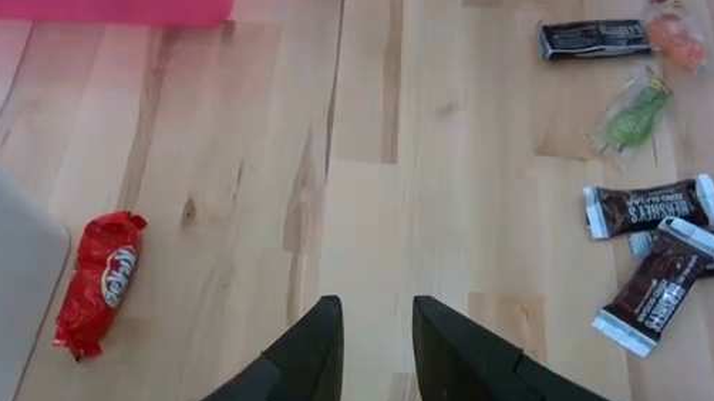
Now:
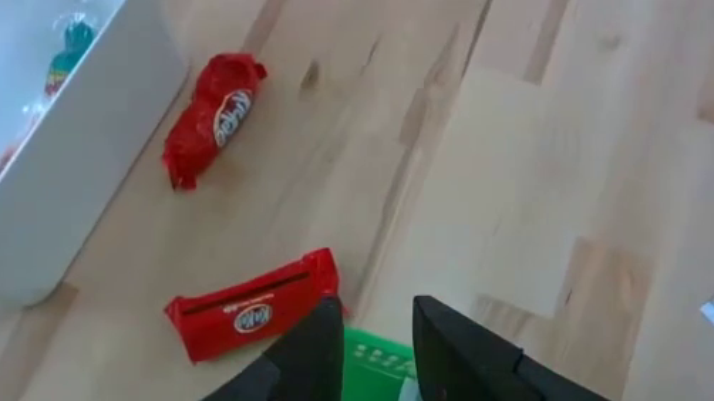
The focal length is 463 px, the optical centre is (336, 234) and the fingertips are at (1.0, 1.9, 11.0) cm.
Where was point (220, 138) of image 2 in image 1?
[112, 299]
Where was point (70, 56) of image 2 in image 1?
out of view
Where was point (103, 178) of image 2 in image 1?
out of view
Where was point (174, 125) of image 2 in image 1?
[63, 302]
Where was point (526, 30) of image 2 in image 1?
[372, 118]
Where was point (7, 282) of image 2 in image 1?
out of view
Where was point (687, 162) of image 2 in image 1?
[540, 196]
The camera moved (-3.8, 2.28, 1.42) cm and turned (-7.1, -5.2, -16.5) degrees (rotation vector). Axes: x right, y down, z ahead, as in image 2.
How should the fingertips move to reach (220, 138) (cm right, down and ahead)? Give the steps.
Same point in image 1: (112, 299)
Lens distortion: small
Corrected for the turn = (112, 299) rotated by (7.1, 5.2, 16.5) degrees = (161, 183)
Shift in x = 161 - 220 = -59 px
Pixels from centre = 161 - 336 = -175 px
Depth = (focal length × move right - pixels from centre × move ahead) / shift = (463 × (-3.8) - (-175) × 1.42) / (-59) = (-1759.4 - (-248.5)) / (-59) = -1510.9 / (-59) = 25.6 cm
Right of the camera = (x - centre x) × depth / focal length = (220 - 336) × 25.6 / 463 = -6.4 cm
Down from the camera = (y - centre y) × depth / focal length = (138 - 234) × 25.6 / 463 = -5.3 cm
Offset = (right, down, depth) - fingertips = (-6.4, -5.3, 25.6) - (1.0, 1.9, 11.0) = (-7.4, -7.2, 14.6) cm
If I closed now, would that point be between the fingertips? no
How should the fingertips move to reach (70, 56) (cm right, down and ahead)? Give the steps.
Same point in image 1: out of view, so can't triangulate
Estimated depth ≈ 25.7 cm
Right of the camera ≈ -15.0 cm
Down from the camera ≈ -10.1 cm
Offset = (right, down, depth) - fingertips = (-15.0, -10.1, 25.7) - (1.0, 1.9, 11.0) = (-16.0, -12.0, 14.7) cm
If I closed now, would that point be between the fingertips? no
